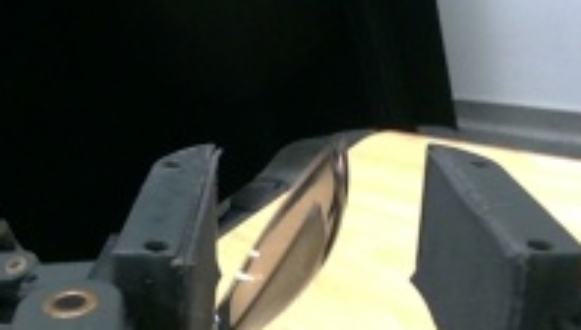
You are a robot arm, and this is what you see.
Is the surface at <493, 110> less than 10 feet from the camera?
yes
Could you estimate how far the surface at <89, 78> is from the camera? (Unit: feet)
around 4.9 feet
In the actual world, the surface at <511, 39> is how far from the surface at <210, 89>? (Unit: feet)
around 2.8 feet
Is the surface at <234, 110> out past 10 feet from the camera?
no
depth of the surface at <210, 89>
(Unit: feet)
around 5.6 feet
